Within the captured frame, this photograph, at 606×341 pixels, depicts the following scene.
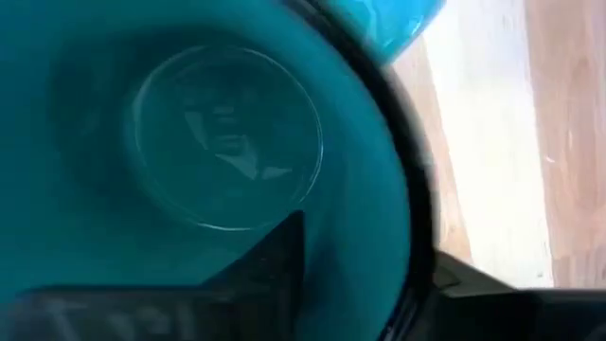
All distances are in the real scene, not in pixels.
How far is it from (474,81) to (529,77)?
0.026 metres

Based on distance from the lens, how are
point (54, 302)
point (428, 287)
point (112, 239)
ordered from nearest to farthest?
point (54, 302) → point (428, 287) → point (112, 239)

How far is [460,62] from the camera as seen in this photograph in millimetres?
143

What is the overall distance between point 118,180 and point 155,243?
0.033 m

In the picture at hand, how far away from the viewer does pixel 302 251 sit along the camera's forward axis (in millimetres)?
89

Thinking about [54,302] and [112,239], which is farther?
[112,239]

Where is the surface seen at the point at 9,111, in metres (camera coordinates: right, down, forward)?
(-0.096, -0.020, 0.098)

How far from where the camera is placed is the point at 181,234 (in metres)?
0.140

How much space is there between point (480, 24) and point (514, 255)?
0.128 metres

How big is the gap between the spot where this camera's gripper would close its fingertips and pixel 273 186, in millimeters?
50

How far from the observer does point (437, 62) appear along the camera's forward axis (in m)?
0.142

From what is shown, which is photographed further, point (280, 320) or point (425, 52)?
point (425, 52)

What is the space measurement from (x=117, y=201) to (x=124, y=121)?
0.035 metres

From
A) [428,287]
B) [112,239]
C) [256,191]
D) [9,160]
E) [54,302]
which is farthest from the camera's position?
[256,191]

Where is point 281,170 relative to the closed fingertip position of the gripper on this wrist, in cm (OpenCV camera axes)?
(-2.3, -2.0, 3.9)

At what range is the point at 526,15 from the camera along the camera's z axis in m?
0.136

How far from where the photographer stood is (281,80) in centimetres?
13.4

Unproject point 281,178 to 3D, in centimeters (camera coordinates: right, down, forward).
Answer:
(-1.3, 0.3, 14.9)

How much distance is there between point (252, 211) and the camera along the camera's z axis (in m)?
0.152

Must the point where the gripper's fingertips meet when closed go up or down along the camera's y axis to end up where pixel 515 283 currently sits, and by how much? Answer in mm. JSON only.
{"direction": "down", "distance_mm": 49}

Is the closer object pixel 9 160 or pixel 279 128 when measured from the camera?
pixel 9 160

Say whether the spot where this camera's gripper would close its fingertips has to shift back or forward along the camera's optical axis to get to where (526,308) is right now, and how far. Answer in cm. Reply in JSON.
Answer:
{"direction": "back", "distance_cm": 7.2}

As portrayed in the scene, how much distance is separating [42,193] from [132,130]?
0.139ft

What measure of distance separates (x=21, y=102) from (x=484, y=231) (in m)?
0.212

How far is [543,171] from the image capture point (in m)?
0.161

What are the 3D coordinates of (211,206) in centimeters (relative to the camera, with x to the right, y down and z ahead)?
(-4.7, 1.6, 14.9)

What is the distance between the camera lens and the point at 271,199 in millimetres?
152
